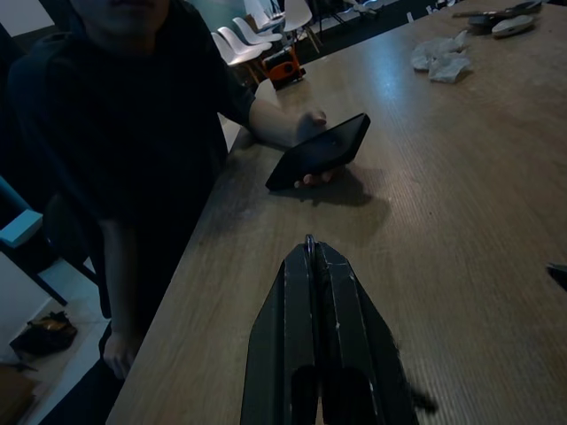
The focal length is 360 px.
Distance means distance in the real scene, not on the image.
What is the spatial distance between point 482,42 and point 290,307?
0.74 metres

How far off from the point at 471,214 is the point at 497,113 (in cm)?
19.3

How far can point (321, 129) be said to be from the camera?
0.48 m

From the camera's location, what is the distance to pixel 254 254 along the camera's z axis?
398mm

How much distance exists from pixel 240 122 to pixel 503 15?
0.52 meters

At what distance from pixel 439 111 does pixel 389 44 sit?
44.9 cm

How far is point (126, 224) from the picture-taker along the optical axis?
0.58m

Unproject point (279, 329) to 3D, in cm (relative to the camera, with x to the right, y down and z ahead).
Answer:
(-0.1, 2.3, 7.1)

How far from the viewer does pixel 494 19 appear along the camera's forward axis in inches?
25.68

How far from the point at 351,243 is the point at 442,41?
52.8 centimetres

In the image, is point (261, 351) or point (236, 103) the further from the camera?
point (236, 103)

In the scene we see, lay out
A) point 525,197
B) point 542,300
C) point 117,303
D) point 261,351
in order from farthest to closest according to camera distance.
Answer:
point 117,303
point 525,197
point 542,300
point 261,351

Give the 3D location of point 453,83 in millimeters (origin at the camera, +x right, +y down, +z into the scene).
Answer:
(263, -207, 549)

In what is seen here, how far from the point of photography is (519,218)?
29.5cm

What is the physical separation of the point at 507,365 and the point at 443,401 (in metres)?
0.04

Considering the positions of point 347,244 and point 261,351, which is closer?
point 261,351

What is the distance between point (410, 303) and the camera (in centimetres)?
27.1

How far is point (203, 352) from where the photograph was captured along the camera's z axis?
1.018ft

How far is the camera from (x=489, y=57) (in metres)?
0.57

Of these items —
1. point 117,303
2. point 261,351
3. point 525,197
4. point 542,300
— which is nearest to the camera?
point 261,351

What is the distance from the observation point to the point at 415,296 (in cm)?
27.4

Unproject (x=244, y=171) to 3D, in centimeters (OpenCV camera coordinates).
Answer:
(-6.6, -7.5, 59.7)

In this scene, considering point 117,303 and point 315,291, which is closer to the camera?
point 315,291
